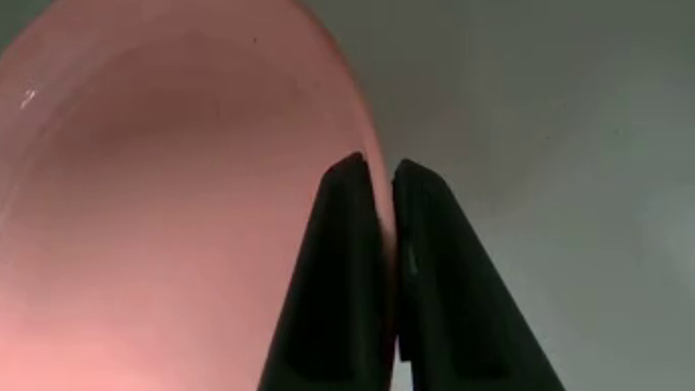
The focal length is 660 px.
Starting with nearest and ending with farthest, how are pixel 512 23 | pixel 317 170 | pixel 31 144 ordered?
pixel 317 170 → pixel 31 144 → pixel 512 23

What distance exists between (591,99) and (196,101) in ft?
0.44

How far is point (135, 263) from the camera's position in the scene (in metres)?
0.17

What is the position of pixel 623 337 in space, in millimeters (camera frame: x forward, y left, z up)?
(185, -77, -40)

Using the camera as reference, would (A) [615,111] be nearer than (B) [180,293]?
No

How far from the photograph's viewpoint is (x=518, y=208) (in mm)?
215

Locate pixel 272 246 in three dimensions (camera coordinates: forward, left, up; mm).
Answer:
(149, 17, -12)

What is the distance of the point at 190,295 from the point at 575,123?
0.454 feet

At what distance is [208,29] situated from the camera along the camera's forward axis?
6.07 inches

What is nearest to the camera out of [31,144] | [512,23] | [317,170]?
[317,170]

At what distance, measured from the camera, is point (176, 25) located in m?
0.16

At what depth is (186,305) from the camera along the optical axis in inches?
6.35

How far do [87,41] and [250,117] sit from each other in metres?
0.06

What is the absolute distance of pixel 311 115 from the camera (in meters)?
0.14

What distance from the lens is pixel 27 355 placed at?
18.0 cm

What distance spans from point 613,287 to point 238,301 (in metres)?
0.11

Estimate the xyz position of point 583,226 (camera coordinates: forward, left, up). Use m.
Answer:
(0.204, -0.073, -0.010)

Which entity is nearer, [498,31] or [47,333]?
[47,333]

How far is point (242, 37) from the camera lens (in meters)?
0.15

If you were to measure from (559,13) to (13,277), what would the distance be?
206mm

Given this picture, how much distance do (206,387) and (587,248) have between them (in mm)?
119

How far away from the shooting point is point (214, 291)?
0.517ft

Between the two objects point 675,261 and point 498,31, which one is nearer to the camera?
point 675,261
